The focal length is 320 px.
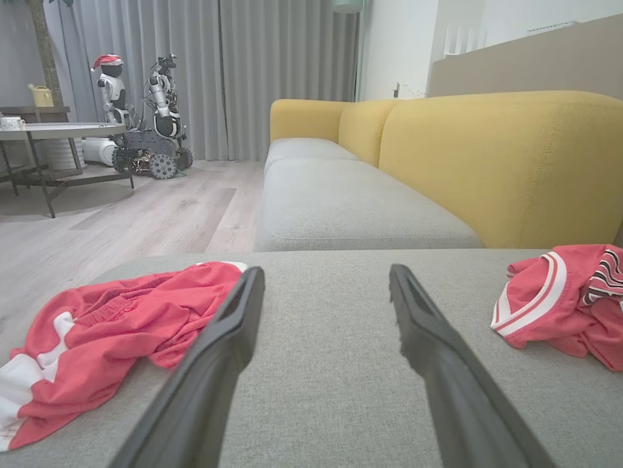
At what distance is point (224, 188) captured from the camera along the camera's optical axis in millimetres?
2471

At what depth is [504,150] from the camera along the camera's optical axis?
0.767 metres

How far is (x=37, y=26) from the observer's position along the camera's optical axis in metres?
2.563

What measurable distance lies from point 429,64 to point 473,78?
48.2cm

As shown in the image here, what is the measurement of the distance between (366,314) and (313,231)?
38.6 centimetres

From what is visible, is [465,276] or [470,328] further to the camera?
[465,276]

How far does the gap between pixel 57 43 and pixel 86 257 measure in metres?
2.979

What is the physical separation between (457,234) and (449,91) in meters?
1.181

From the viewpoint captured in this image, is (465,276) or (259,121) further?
(259,121)

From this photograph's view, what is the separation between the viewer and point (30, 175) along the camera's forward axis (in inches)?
86.49

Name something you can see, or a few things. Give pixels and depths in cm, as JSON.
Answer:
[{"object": "round table", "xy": [45, 132], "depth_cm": 164.5}]

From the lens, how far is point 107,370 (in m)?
0.257

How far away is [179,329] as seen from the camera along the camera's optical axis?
30.9 centimetres

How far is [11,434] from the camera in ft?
0.750

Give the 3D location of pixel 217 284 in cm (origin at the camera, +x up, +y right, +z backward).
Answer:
(-6.0, -11.1, -38.1)

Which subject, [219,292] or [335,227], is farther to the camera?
[335,227]

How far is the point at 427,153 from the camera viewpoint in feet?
3.831

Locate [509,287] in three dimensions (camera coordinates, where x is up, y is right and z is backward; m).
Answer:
(-0.061, 0.227, -0.350)
